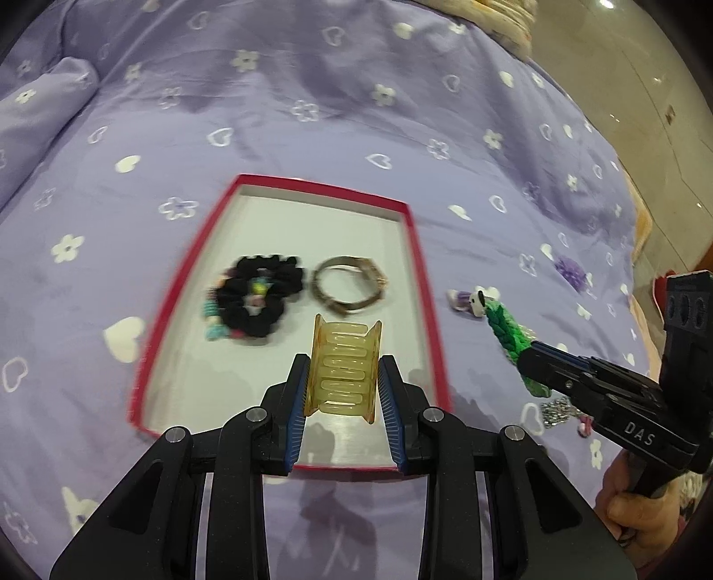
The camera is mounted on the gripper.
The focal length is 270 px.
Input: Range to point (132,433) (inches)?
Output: 5
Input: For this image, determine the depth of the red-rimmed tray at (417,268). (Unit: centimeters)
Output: 27
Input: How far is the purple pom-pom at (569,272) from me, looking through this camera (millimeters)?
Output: 382
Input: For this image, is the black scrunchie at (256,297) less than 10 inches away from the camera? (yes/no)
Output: Yes.
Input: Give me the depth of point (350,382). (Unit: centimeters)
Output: 10
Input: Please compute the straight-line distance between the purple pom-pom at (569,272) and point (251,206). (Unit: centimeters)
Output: 53
